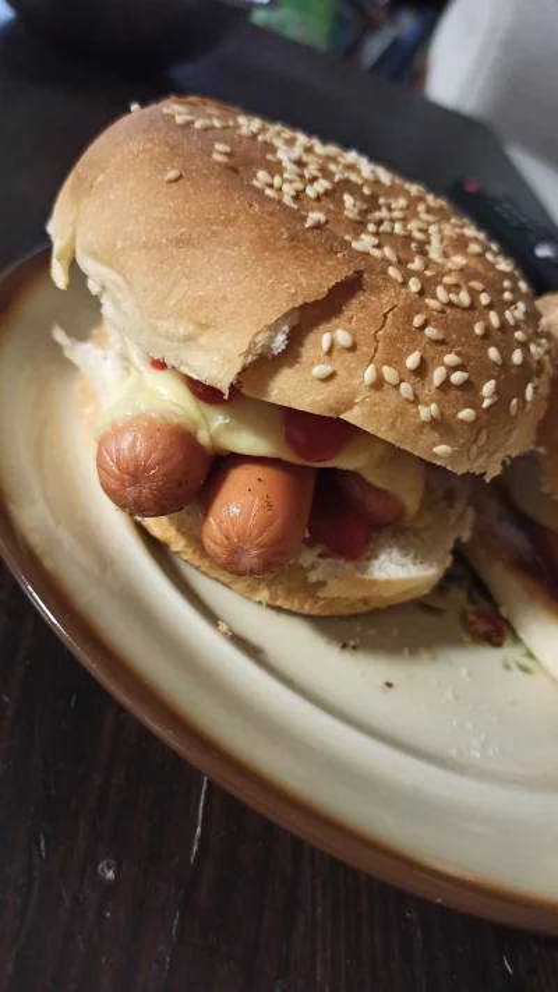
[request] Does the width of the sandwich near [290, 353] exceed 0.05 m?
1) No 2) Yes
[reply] 2) Yes
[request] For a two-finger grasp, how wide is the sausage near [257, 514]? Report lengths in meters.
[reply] 0.021 m
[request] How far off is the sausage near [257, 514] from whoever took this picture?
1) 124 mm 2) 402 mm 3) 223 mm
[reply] 3) 223 mm
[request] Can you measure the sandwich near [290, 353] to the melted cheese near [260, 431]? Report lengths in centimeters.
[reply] 1.9 cm
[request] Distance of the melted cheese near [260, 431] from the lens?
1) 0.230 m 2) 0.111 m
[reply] 1) 0.230 m
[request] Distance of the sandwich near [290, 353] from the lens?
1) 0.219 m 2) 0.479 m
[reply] 1) 0.219 m
